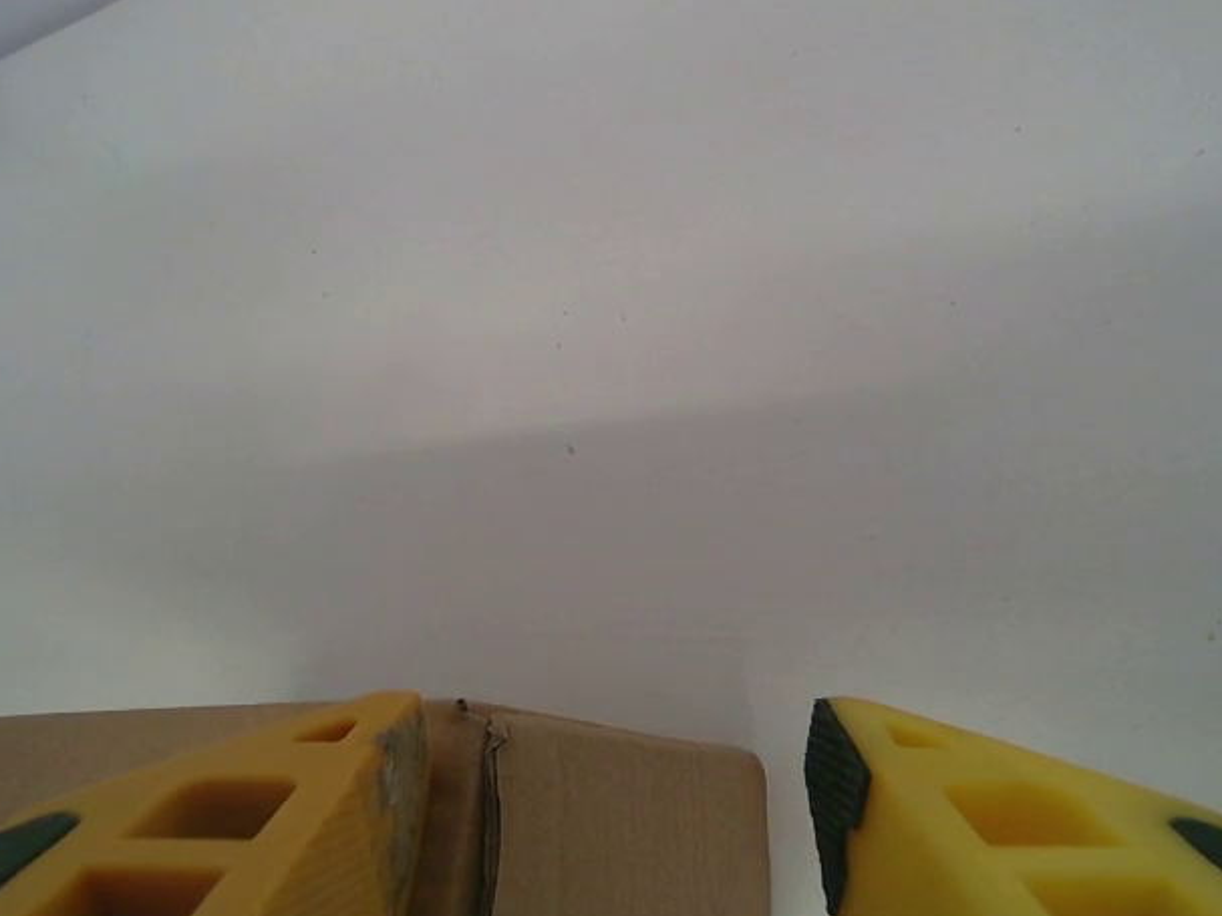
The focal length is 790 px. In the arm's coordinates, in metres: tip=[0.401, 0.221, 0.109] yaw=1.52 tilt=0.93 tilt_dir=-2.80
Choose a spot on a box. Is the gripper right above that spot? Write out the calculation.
Box: at (592, 830)
Where the gripper would land: (821, 750)
Error right in the image ≈ -0.016 m
Error up in the image ≈ -0.012 m
Image right, in the arm's axes = (cos(yaw), sin(yaw)) = (cos(1.52), sin(1.52)) = (0.051, 0.999)
Image up, in the arm's axes = (-sin(yaw), cos(yaw)) = (-0.999, 0.051)
Move = error right * image right + error up * image up = -0.016 * (0.051, 0.999) + (-0.012) * (-0.999, 0.051) = (0.011, -0.017) m
Target = tip + move = (0.401, 0.221) + (0.011, -0.017) = (0.412, 0.204) m
Length of the move = sqrt(0.011^2 + (-0.017)^2) = 0.02025 m
Lined up (within 0.02 m)? 0.02025 >= 0.02, so no
